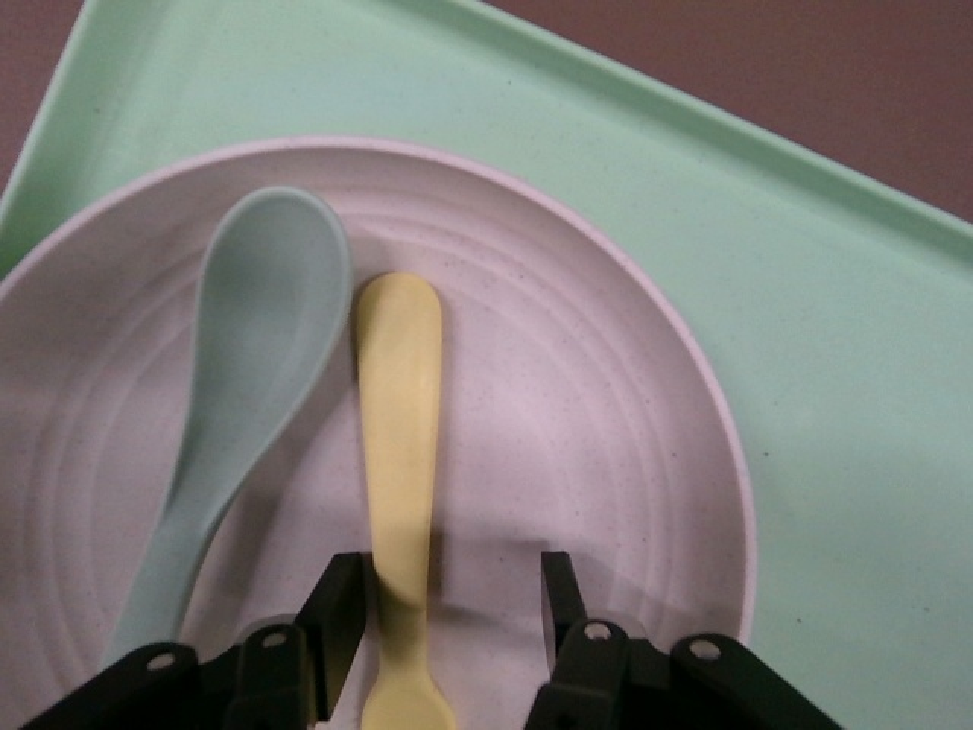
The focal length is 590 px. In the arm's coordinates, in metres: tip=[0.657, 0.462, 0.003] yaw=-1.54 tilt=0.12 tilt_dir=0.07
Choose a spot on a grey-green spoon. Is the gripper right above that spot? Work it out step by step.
Grey-green spoon: at (251, 382)
Where the gripper would land: (451, 581)
Gap right in the image ≈ -0.045 m
Gap up in the image ≈ 0.056 m
Image right, in the arm's axes = (cos(yaw), sin(yaw)) = (cos(-1.54), sin(-1.54)) = (0.031, -1.000)
Image up, in the arm's axes = (-sin(yaw), cos(yaw)) = (1.000, 0.031)
Move = gap right * image right + gap up * image up = -0.045 * (0.031, -1.000) + 0.056 * (1.000, 0.031) = (0.055, 0.047) m
Goal = tip + move = (0.657, 0.462) + (0.055, 0.047) = (0.712, 0.509) m
Distance to move = sqrt(0.055^2 + 0.047^2) = 0.072 m
Lined up (within 0.02 m)? 0.072 >= 0.02, so no
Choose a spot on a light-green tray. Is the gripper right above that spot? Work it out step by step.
Light-green tray: at (850, 365)
Where the gripper would land: (451, 581)
Gap right in the image ≈ 0.114 m
Gap up in the image ≈ 0.058 m
Image right, in the arm's axes = (cos(yaw), sin(yaw)) = (cos(-1.54), sin(-1.54)) = (0.031, -1.000)
Image up, in the arm's axes = (-sin(yaw), cos(yaw)) = (1.000, 0.031)
Move = gap right * image right + gap up * image up = 0.114 * (0.031, -1.000) + 0.058 * (1.000, 0.031) = (0.062, -0.112) m
Goal = tip + move = (0.657, 0.462) + (0.062, -0.112) = (0.719, 0.350) m
Distance to move = sqrt(0.062^2 + (-0.112)^2) = 0.128 m
Lined up (within 0.02 m)? 0.128 >= 0.02, so no
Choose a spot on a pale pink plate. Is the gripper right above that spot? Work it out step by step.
Pale pink plate: at (593, 441)
Where the gripper would land: (451, 581)
Gap right in the image ≈ 0.039 m
Gap up in the image ≈ 0.039 m
Image right, in the arm's axes = (cos(yaw), sin(yaw)) = (cos(-1.54), sin(-1.54)) = (0.031, -1.000)
Image up, in the arm's axes = (-sin(yaw), cos(yaw)) = (1.000, 0.031)
Move = gap right * image right + gap up * image up = 0.039 * (0.031, -1.000) + 0.039 * (1.000, 0.031) = (0.040, -0.038) m
Goal = tip + move = (0.657, 0.462) + (0.040, -0.038) = (0.697, 0.424) m
Distance to move = sqrt(0.040^2 + (-0.038)^2) = 0.055 m
Lined up (within 0.02 m)? 0.055 >= 0.02, so no
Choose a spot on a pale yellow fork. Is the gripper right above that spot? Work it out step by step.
Pale yellow fork: at (400, 382)
Where the gripper would land: (451, 581)
Gap right in the image ≈ -0.010 m
Gap up in the image ≈ 0.056 m
Image right, in the arm's axes = (cos(yaw), sin(yaw)) = (cos(-1.54), sin(-1.54)) = (0.031, -1.000)
Image up, in the arm's axes = (-sin(yaw), cos(yaw)) = (1.000, 0.031)
Move = gap right * image right + gap up * image up = -0.010 * (0.031, -1.000) + 0.056 * (1.000, 0.031) = (0.056, 0.012) m
Goal = tip + move = (0.657, 0.462) + (0.056, 0.012) = (0.713, 0.474) m
Distance to move = sqrt(0.056^2 + 0.012^2) = 0.057 m
Lined up (within 0.02 m)? 0.057 >= 0.02, so no
